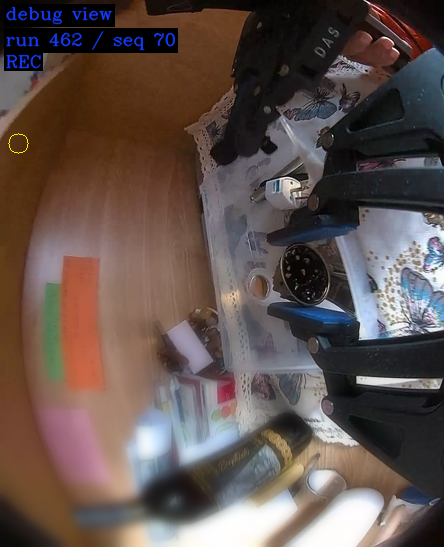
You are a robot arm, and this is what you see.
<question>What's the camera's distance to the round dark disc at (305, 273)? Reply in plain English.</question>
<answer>Close to 0.103 meters.</answer>
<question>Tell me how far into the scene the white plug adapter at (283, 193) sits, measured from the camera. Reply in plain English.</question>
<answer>It's about 0.218 meters away.</answer>
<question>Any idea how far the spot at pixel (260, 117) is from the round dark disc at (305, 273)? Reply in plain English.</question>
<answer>Around 0.096 meters.</answer>
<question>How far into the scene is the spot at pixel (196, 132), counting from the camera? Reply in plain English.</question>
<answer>Roughly 0.409 meters from the viewpoint.</answer>
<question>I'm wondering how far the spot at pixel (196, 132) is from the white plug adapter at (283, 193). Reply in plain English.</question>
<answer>Roughly 0.332 meters in a straight line.</answer>
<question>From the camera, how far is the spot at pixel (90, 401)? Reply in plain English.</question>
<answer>Close to 0.221 meters.</answer>
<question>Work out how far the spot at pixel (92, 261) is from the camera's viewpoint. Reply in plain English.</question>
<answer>The spot at pixel (92, 261) sits about 0.292 meters away.</answer>
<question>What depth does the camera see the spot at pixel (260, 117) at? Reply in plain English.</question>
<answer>Close to 0.099 meters.</answer>
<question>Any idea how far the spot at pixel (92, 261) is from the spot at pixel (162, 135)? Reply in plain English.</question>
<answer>Approximately 0.337 meters.</answer>
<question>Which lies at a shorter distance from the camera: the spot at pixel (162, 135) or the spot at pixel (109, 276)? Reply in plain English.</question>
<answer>That's the spot at pixel (109, 276).</answer>
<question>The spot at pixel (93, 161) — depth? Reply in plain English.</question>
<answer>0.327 meters, roughly.</answer>
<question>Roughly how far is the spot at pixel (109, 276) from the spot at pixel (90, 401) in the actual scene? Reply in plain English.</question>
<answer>I'd say 0.199 meters.</answer>
